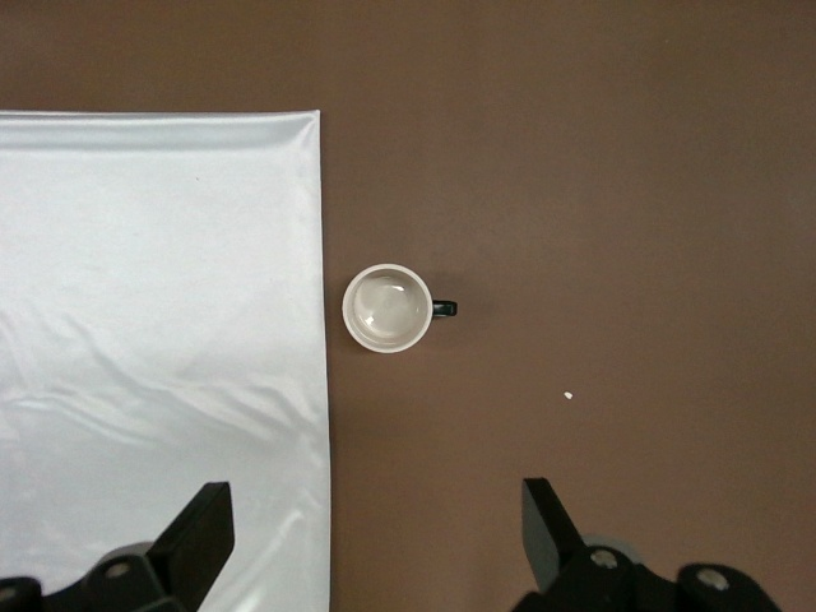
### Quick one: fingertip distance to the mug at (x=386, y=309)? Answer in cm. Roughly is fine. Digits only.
44

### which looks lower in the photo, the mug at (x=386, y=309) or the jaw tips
the jaw tips

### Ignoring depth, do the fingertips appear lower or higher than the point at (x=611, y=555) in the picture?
higher

